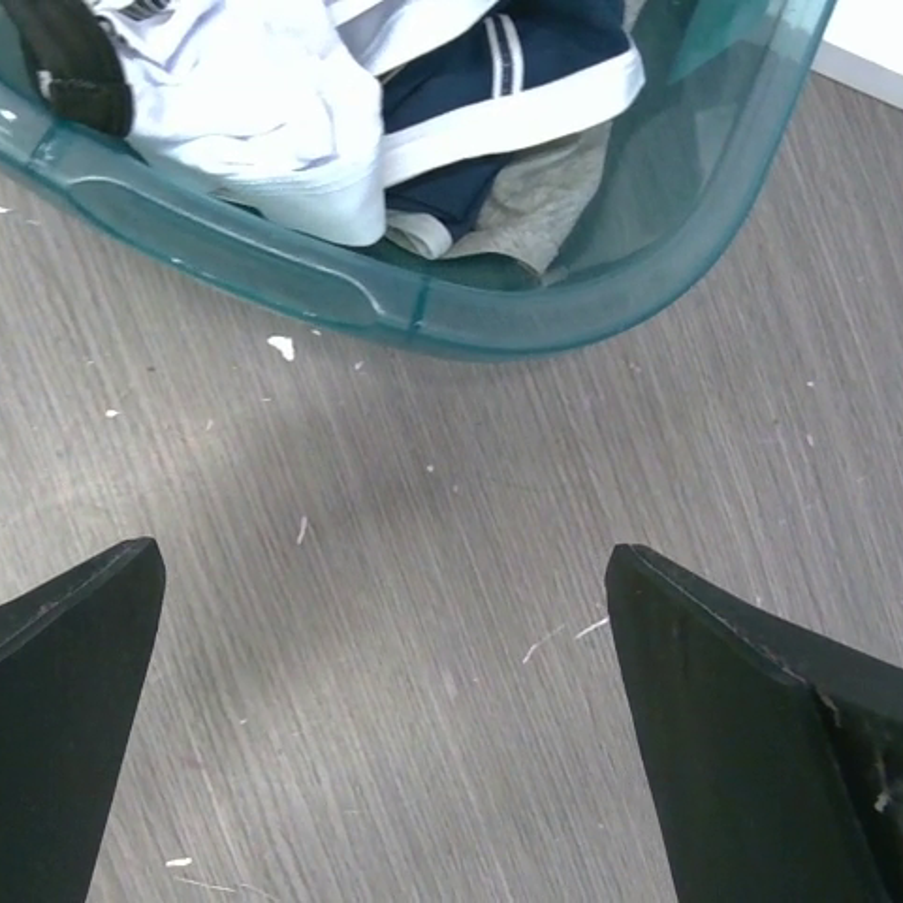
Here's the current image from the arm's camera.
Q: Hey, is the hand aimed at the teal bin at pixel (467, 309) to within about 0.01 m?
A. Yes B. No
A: B
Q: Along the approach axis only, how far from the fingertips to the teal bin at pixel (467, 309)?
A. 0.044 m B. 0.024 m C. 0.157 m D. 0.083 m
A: D
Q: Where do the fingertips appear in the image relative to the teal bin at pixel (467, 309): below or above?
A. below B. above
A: A
